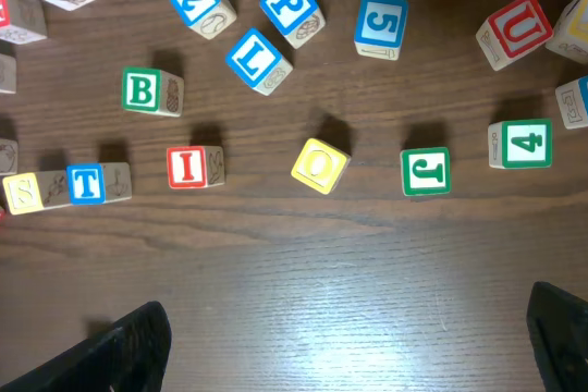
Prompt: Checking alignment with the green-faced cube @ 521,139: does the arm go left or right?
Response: right

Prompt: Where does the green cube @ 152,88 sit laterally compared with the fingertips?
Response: 5.2 inches left

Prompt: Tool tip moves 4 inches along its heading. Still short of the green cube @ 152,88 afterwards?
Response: yes

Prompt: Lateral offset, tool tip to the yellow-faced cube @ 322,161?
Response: 0.4 inches left

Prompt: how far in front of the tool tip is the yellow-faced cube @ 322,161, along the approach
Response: 6.1 inches

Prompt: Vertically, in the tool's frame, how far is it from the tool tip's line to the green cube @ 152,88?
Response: 1.4 inches up

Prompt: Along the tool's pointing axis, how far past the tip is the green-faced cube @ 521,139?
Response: 5.7 inches

